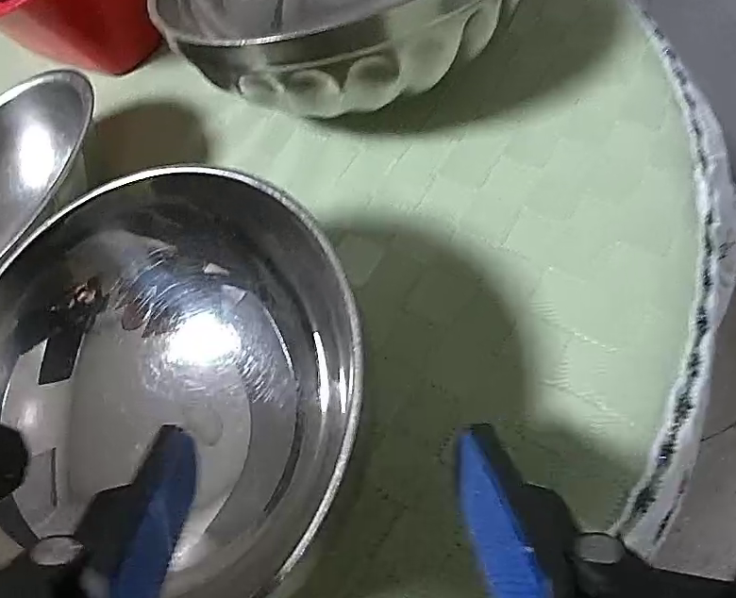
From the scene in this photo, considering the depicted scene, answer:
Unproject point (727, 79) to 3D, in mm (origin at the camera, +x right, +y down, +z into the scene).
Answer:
(709, -418, 917)

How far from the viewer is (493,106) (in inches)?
7.68

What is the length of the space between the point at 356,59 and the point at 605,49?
10.6 cm

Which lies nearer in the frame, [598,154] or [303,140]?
[598,154]

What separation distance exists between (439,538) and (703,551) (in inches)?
38.75

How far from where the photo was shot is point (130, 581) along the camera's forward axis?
7.1cm

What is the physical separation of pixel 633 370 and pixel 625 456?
0.078 feet

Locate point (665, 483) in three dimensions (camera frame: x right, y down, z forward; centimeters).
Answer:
(7.8, 4.8, 13.3)

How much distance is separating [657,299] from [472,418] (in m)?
0.062

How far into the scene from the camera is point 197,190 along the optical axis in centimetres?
14.2

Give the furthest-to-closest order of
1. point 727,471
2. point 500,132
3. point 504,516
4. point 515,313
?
point 727,471 > point 500,132 > point 515,313 > point 504,516

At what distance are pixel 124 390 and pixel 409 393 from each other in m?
0.080

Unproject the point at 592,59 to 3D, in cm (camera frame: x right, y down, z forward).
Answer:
(8.6, -8.9, 19.5)

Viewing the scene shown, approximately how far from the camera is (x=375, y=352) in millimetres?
165

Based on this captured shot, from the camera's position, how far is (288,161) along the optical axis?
8.19 inches

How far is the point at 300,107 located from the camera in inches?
6.98

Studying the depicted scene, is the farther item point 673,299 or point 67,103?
point 67,103

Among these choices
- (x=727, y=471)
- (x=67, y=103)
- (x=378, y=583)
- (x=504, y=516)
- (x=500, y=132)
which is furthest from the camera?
(x=727, y=471)

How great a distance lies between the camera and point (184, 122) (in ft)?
0.778

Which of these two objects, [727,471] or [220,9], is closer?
[220,9]

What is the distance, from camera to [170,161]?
22.7cm

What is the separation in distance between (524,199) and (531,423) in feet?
0.230

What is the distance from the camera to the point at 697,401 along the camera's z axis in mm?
139
